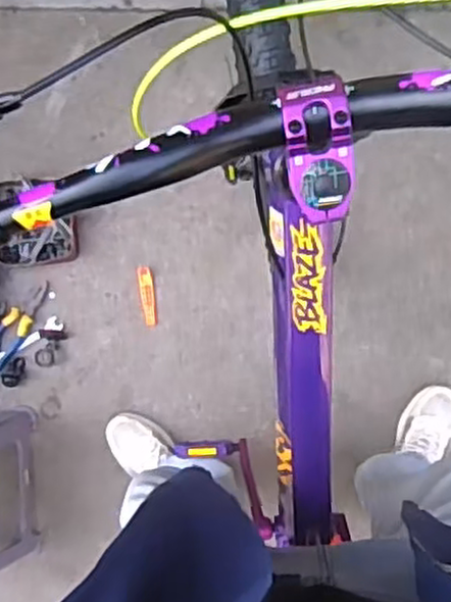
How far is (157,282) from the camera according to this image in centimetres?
141.0

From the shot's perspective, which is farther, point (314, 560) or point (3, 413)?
point (3, 413)

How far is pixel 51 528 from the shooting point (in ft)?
4.606

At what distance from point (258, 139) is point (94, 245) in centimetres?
98.4

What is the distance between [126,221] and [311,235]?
855 millimetres

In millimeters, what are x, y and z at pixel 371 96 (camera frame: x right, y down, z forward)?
(88, -121, 471)

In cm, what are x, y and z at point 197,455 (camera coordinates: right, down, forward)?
(-4.6, 25.3, 118.5)

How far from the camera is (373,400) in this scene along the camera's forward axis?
140.5cm

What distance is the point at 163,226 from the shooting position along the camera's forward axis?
141.7cm

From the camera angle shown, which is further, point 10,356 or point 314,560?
point 10,356

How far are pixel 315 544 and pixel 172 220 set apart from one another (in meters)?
0.787

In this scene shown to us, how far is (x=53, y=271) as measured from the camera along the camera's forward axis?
1.423 m

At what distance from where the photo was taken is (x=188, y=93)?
147.0cm

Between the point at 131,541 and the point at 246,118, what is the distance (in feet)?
0.971

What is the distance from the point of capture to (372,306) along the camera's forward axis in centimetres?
137.8

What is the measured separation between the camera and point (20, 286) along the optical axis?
141.9 centimetres

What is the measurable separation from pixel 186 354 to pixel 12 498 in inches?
16.51

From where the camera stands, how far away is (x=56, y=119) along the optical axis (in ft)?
4.637

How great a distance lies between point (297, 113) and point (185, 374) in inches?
38.10

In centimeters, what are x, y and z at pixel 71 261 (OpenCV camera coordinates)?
(-29.2, -7.0, 142.6)
